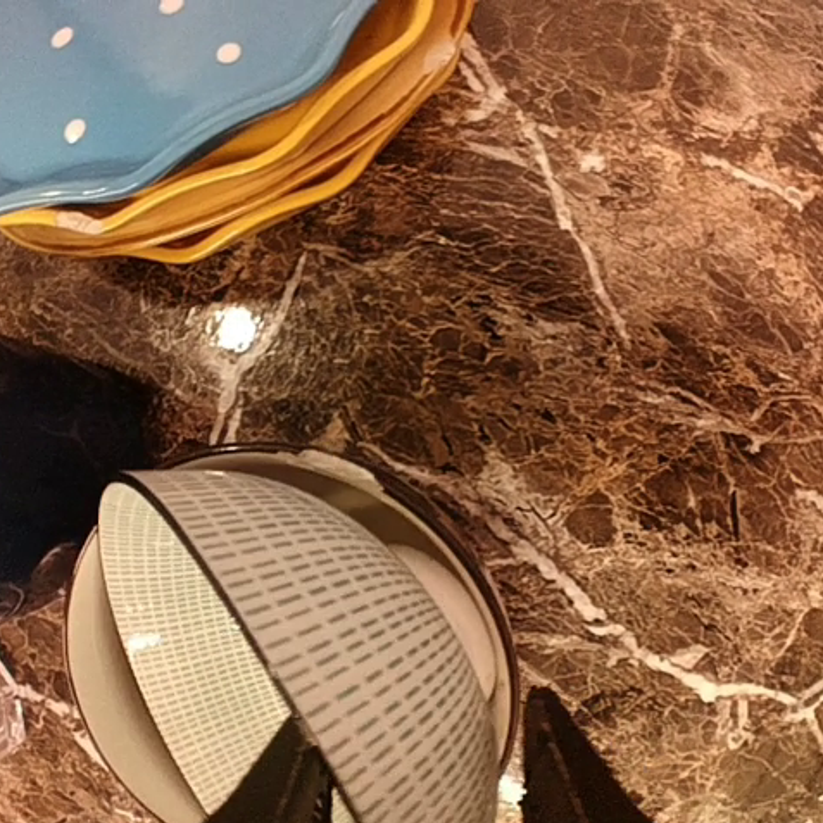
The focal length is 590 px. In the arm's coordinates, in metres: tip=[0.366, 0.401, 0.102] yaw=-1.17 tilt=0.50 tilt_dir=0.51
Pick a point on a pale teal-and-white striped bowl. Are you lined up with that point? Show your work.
Pale teal-and-white striped bowl: at (306, 639)
Going straight down, the gripper lands at: (429, 715)
Gap right in the image ≈ -0.015 m
Gap up in the image ≈ 0.021 m
Image right, in the arm's axes = (cos(yaw), sin(yaw)) = (cos(-1.17), sin(-1.17)) = (0.390, -0.921)
Image up, in the arm's axes = (-sin(yaw), cos(yaw)) = (0.921, 0.390)
Move = gap right × image right + gap up × image up = -0.015 × (0.390, -0.921) + 0.021 × (0.921, 0.390) = (0.013, 0.022) m
New position = tip + move = (0.366, 0.401) + (0.013, 0.022) = (0.379, 0.423) m
Length of the move = √(0.013² + 0.022²) = 0.026 m
Lined up (within 0.02 m)? 0.026 ≥ 0.02, so no
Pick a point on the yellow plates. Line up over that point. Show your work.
Yellow plates: at (288, 173)
Going straight down, the gripper lands at: (429, 715)
Gap right in the image ≈ -0.040 m
Gap up in the image ≈ 0.119 m
Image right, in the arm's axes = (cos(yaw), sin(yaw)) = (cos(-1.17), sin(-1.17)) = (0.390, -0.921)
Image up, in the arm's axes = (-sin(yaw), cos(yaw)) = (0.921, 0.390)
Move = gap right × image right + gap up × image up = -0.040 × (0.390, -0.921) + 0.119 × (0.921, 0.390) = (0.094, 0.083) m
New position = tip + move = (0.366, 0.401) + (0.094, 0.083) = (0.460, 0.484) m
Length of the move = √(0.094² + 0.083²) = 0.125 m
Already lined up (within 0.02 m)? 0.125 ≥ 0.02, so no
